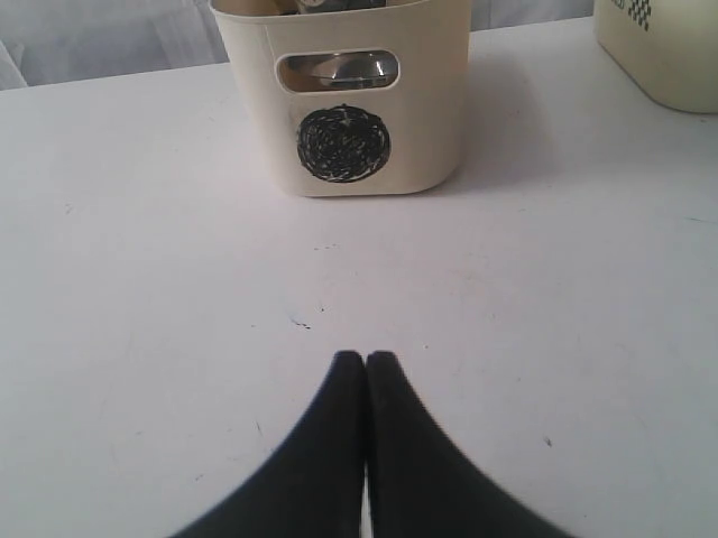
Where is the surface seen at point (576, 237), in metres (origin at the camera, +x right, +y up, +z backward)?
(0.145, 0.005, -0.366)

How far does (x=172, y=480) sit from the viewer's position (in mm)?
262

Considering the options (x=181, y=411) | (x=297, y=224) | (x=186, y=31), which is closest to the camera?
(x=181, y=411)

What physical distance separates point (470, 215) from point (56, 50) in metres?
0.64

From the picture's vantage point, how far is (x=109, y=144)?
1.814ft

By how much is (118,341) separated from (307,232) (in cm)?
14.4

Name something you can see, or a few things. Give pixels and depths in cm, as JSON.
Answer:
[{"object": "circle bin", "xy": [349, 101], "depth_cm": 36.6}]

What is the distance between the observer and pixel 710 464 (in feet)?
0.79

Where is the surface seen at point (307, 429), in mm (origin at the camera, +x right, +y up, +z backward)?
(-7, -28, -85)

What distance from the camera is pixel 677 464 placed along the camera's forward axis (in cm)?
24.1

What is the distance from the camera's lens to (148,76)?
0.68m

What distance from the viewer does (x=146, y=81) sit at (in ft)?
2.20

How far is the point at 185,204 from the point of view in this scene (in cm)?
45.3

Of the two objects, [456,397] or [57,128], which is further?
[57,128]

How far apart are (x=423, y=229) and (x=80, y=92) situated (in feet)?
1.64

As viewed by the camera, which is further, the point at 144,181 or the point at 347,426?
the point at 144,181

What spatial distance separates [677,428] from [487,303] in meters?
0.11

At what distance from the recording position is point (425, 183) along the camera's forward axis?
0.42 meters
